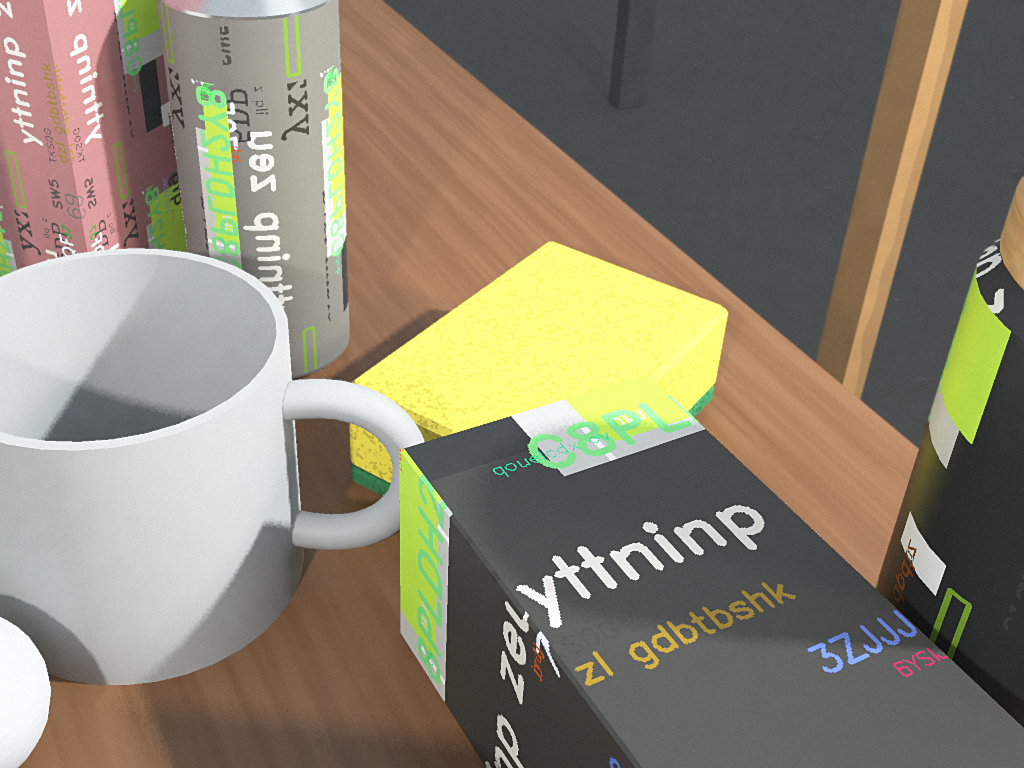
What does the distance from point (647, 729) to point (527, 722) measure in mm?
43

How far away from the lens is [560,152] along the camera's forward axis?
1.912ft

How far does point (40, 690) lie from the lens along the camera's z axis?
284 mm

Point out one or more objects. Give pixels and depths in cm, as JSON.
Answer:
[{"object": "mug", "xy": [174, 501], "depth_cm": 28.9}]

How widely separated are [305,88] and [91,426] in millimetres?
119

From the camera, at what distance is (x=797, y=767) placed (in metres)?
0.229

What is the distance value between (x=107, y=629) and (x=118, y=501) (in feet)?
0.139

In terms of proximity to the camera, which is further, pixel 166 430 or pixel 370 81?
pixel 370 81

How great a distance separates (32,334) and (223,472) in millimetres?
85

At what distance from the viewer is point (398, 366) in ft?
1.223

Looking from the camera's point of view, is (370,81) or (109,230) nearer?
(109,230)

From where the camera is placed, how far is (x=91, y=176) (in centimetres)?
37.5

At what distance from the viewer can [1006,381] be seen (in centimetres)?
23.8

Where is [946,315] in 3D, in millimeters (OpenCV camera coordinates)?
(795, -125, 2262)

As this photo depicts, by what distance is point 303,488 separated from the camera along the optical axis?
38.3 centimetres

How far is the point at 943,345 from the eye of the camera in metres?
2.181

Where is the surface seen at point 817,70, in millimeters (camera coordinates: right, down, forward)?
(789, -810, 3193)

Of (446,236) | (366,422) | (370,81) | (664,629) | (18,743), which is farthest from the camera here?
(370,81)
